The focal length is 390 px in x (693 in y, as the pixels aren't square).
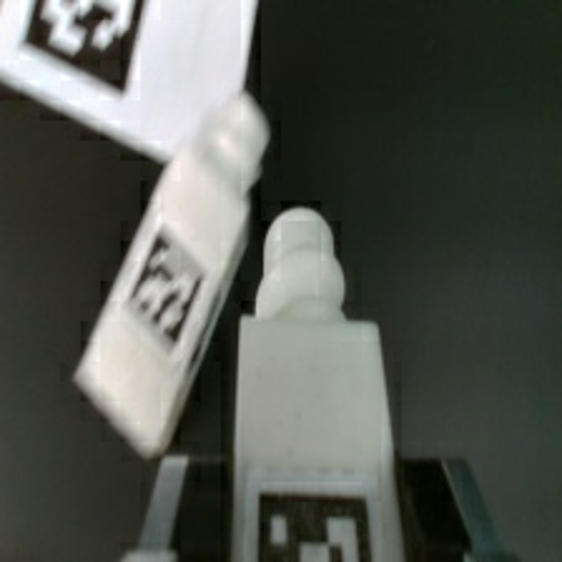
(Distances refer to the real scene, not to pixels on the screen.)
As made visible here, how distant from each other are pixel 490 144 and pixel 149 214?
0.169 m

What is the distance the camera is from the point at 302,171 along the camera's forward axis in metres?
0.189

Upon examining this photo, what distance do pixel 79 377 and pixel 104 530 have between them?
0.119ft

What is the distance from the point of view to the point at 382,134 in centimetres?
19.8

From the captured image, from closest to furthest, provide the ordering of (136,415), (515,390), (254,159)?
(136,415)
(254,159)
(515,390)

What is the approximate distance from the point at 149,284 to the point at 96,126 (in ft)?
0.208

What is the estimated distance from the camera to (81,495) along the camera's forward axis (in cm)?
15.8

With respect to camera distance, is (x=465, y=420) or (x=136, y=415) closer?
(x=136, y=415)

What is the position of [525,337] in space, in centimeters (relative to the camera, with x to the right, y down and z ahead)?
(11.7, 1.7, 19.3)

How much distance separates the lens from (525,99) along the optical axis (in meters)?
0.213

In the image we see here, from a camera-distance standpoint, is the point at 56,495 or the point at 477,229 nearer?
the point at 56,495

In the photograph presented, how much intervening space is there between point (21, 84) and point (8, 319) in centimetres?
6.0

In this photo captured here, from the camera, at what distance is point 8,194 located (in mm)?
170

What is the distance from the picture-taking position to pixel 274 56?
0.642 ft

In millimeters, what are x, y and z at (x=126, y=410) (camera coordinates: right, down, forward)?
(-55, 26, 138)

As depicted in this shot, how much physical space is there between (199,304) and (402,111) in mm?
119

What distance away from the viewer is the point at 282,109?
192 mm

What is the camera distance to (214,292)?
0.146m

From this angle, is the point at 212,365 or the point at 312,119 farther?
the point at 312,119

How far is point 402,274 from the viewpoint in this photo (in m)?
0.189

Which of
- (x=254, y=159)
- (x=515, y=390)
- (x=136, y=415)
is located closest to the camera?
(x=136, y=415)

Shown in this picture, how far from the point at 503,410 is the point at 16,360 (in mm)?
213

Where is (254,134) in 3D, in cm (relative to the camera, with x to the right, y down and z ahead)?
(-1.3, -3.4, 16.6)
